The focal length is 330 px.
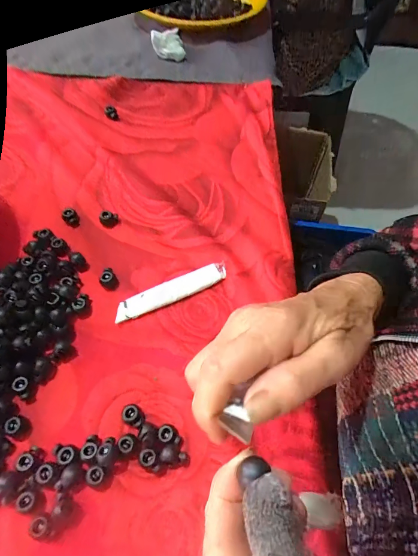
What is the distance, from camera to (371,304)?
0.208 metres

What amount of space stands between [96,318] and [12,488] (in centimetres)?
13.8

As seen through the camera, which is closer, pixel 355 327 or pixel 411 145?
pixel 355 327

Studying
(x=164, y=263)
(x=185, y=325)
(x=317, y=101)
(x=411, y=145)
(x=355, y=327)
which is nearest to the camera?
(x=355, y=327)

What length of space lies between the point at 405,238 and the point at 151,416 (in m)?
0.263

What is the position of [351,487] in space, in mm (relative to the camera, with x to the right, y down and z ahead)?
(100, 148, 235)

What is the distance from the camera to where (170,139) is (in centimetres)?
43.9

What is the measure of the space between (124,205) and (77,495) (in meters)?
0.272

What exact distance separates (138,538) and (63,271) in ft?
0.736

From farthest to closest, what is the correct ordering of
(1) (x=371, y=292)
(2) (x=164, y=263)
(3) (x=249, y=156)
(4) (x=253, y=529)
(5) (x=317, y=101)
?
(5) (x=317, y=101)
(3) (x=249, y=156)
(2) (x=164, y=263)
(1) (x=371, y=292)
(4) (x=253, y=529)

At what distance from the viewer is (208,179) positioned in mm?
398

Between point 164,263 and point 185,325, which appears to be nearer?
point 185,325

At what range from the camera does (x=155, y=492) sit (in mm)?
247

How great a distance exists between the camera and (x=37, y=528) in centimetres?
22.5

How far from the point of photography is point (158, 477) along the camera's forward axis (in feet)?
0.824

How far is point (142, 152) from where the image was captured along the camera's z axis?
16.40 inches

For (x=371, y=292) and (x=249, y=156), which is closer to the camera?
(x=371, y=292)

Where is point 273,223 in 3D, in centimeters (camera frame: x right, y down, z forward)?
(7.2, -6.0, 36.8)

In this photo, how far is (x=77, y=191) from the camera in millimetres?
380

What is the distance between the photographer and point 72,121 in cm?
42.4

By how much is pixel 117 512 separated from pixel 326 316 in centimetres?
20.7

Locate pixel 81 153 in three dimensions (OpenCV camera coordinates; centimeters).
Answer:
(-15.5, -15.1, 40.6)

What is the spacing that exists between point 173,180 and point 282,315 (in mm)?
272
